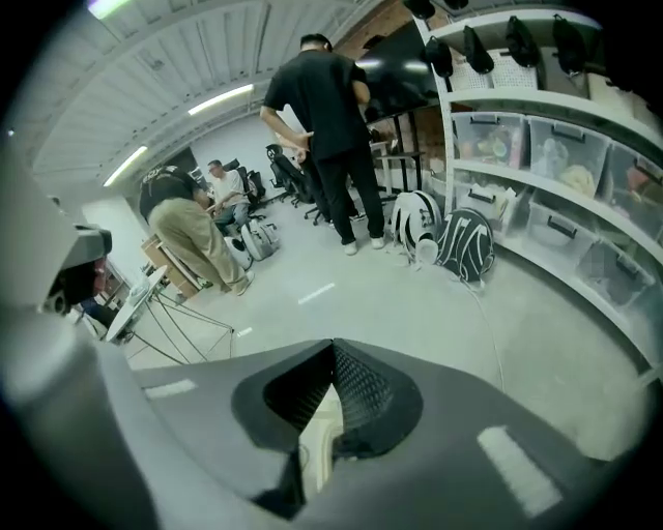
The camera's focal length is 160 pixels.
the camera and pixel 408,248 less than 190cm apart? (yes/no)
Yes.
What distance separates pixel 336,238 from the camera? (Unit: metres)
Maybe 1.584m.
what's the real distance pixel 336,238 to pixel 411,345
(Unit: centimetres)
About 118.6cm apart.
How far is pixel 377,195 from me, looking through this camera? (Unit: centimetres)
I'd say 101.2cm.
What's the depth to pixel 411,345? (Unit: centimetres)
It's 64.6cm away.
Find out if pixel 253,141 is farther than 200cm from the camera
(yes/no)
Yes.
